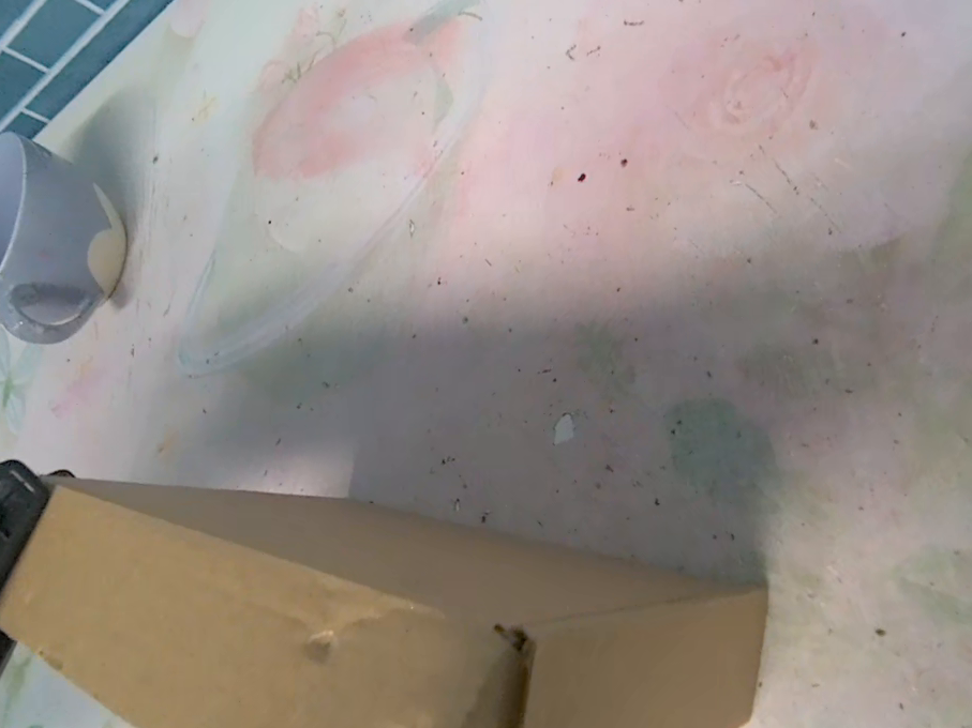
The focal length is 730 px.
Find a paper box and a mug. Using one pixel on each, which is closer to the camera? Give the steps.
Paper box: pixel (507, 676), depth ≈ 12.3 cm
Mug: pixel (35, 230), depth ≈ 45.9 cm
Depths: 12.3 < 45.9
Closer: paper box
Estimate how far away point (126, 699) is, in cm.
16.9
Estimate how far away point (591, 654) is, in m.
0.142
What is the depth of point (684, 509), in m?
0.261
